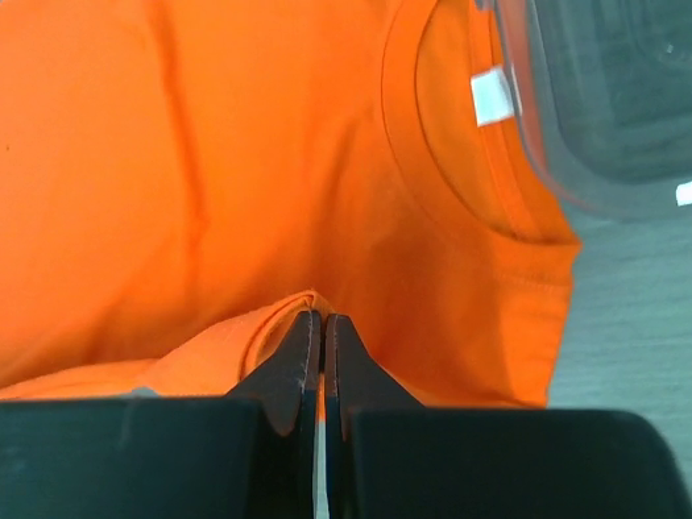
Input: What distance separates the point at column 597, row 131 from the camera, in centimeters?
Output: 26.9 centimeters
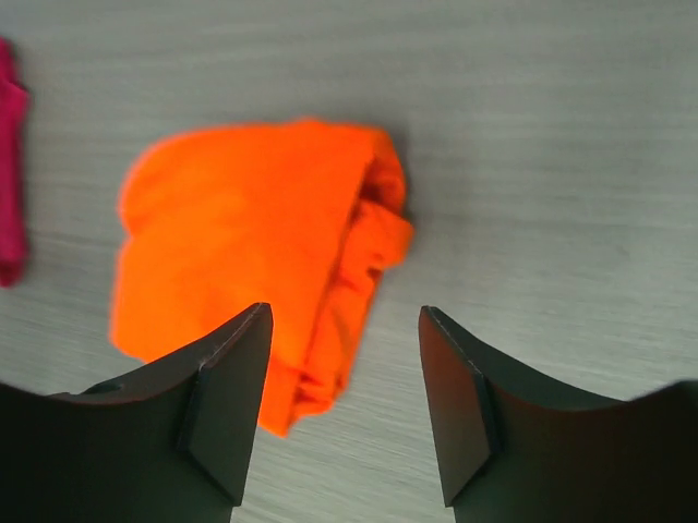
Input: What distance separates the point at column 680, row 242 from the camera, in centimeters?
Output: 21.8 centimeters
